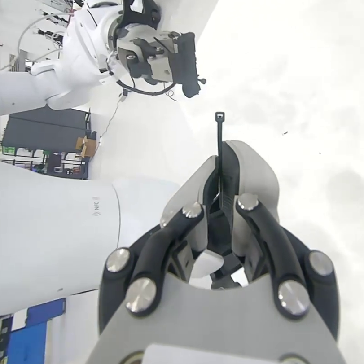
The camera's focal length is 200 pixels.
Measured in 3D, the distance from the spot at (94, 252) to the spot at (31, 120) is 5.15 meters.
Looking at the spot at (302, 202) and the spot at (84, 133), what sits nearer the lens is the spot at (302, 202).
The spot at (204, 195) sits 0.10 meters from the camera.
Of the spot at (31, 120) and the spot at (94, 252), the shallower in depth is the spot at (94, 252).
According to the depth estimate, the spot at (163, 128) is 2.32 meters from the camera.
